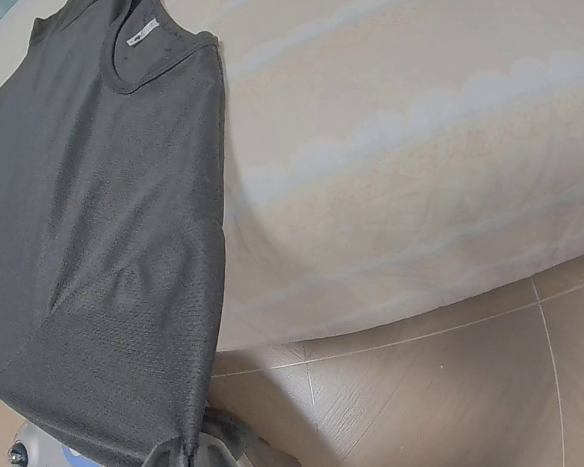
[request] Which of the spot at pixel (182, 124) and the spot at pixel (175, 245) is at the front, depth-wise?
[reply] The closer one is the spot at pixel (175, 245).
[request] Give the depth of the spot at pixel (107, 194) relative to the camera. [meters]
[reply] It's about 0.161 m away.
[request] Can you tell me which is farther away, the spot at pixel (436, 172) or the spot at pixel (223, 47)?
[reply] It's the spot at pixel (223, 47).
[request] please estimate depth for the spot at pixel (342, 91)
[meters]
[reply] About 0.146 m.
